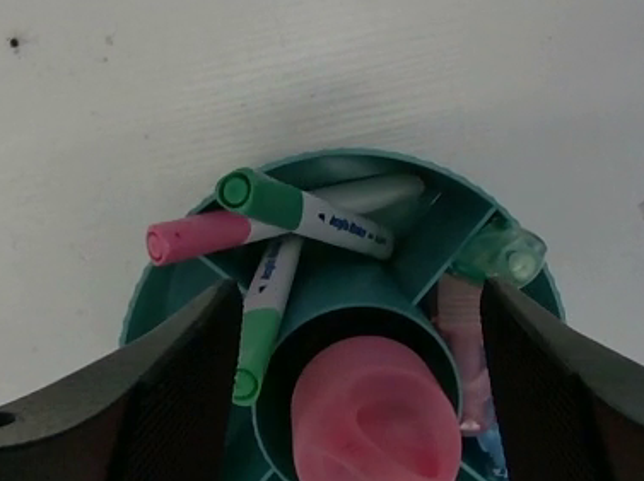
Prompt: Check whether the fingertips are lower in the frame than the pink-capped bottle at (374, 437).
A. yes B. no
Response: B. no

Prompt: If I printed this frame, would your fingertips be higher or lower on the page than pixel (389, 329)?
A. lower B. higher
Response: B. higher

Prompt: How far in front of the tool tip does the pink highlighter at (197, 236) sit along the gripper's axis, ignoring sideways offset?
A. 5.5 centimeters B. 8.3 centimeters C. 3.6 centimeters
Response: C. 3.6 centimeters

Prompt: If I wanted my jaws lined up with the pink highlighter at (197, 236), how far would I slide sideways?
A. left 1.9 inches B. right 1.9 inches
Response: A. left 1.9 inches

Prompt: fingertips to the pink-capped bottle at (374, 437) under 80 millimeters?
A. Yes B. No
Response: A. Yes

